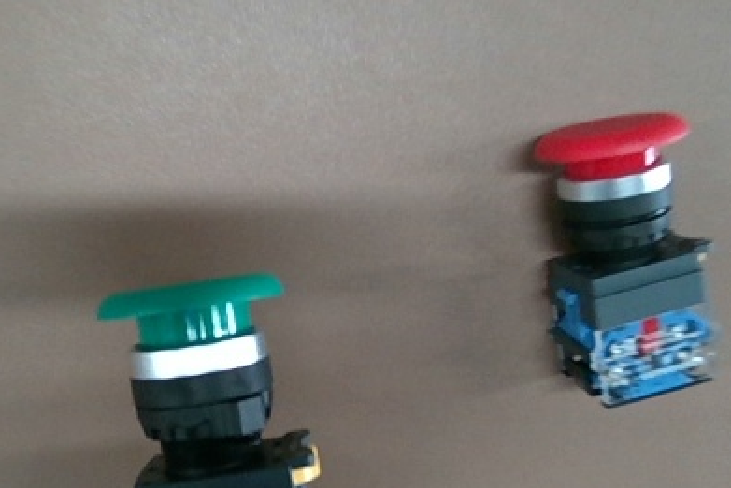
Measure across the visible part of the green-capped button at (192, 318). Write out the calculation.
Physical size ≈ 1.4 cm
Opposite edges: (187, 282), (196, 343)
Apparent size = √((196 − 187)² + (343 − 282)²) = 62 px
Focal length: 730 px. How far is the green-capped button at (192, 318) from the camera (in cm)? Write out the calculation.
Distance = focal length × physical size ÷ apparent size = 730 × 1.4 ÷ 62 = 16.5 cm
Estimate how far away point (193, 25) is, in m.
0.199
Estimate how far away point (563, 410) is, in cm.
23.3
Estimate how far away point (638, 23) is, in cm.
20.8
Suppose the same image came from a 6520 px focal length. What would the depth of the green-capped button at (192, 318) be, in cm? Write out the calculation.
Distance = focal length × physical size ÷ apparent size = 6520 × 1.4 ÷ 62 = 147.2 cm
